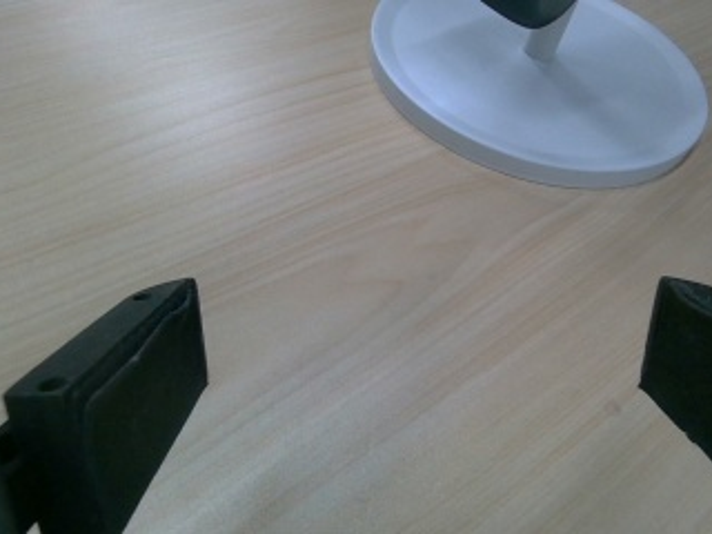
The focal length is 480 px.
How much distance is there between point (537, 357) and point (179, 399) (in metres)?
0.14

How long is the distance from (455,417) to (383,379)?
0.03 metres

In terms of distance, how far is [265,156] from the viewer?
229 mm

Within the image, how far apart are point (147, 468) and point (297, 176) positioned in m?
0.17

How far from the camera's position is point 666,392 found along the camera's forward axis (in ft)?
0.29

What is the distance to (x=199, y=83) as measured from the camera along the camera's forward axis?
0.834ft

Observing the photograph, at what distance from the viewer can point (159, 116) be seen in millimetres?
237

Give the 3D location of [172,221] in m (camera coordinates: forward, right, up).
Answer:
(0.202, -0.076, 0.019)

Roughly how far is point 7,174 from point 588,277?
0.833 feet

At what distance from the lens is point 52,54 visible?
0.837 ft

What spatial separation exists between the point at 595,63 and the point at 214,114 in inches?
8.94

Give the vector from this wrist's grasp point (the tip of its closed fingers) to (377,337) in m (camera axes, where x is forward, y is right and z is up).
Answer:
(0.070, -0.006, -0.020)

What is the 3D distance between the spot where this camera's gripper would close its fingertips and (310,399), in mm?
73

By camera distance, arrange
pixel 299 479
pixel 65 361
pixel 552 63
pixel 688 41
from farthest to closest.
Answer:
pixel 688 41 → pixel 552 63 → pixel 299 479 → pixel 65 361

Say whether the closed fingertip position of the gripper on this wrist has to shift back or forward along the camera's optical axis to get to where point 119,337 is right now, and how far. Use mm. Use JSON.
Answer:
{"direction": "back", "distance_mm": 44}

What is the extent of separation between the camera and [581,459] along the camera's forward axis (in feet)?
0.53

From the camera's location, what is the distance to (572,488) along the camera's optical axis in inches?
6.19

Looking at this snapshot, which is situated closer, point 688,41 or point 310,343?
point 310,343

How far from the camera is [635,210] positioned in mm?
234

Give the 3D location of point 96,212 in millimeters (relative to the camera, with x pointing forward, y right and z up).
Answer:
(201, -107, 22)

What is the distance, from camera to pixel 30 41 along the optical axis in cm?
26.0

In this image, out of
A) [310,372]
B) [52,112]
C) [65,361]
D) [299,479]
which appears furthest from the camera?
[52,112]

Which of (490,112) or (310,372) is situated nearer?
(310,372)

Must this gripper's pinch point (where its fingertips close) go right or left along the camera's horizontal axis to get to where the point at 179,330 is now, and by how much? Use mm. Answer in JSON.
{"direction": "left", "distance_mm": 44}

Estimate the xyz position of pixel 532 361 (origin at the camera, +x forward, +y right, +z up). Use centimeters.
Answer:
(18.2, 6.8, -3.6)

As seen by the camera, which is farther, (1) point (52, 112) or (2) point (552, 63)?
(2) point (552, 63)

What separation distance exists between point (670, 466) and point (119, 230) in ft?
0.74
